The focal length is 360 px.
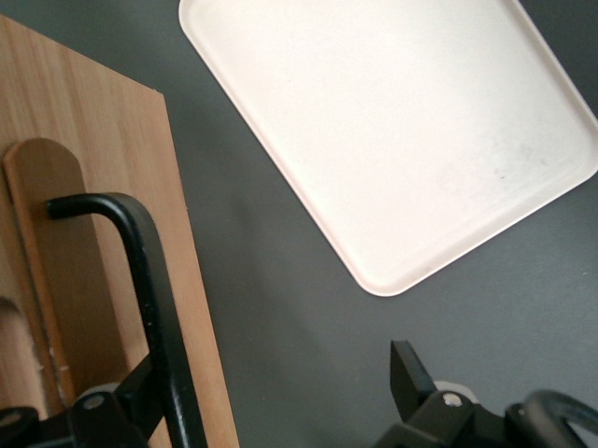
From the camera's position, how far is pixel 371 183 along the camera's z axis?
375 mm

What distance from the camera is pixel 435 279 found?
0.381 metres

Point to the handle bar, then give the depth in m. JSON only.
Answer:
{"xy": [149, 280], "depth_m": 0.121}

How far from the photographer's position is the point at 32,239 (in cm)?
12.4

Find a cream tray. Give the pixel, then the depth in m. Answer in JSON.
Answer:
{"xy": [392, 121], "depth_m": 0.364}

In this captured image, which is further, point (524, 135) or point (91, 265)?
point (524, 135)

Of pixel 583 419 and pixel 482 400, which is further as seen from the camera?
pixel 482 400

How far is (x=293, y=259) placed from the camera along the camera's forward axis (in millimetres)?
399

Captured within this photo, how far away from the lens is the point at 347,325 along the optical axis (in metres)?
0.401

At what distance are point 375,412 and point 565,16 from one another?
1.464 feet

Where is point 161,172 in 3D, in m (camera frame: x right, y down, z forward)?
(-0.094, -0.035, 0.237)

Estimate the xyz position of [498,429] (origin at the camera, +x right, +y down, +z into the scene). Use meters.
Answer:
(0.050, 0.053, 0.091)

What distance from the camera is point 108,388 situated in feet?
0.364

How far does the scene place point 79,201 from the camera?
0.422 feet

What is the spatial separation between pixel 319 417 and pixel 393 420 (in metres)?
0.086

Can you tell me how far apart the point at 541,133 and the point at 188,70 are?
366 millimetres

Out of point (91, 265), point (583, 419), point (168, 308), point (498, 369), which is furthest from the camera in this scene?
point (498, 369)

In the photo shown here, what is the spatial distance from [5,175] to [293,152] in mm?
279

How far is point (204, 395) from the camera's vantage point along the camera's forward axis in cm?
20.7
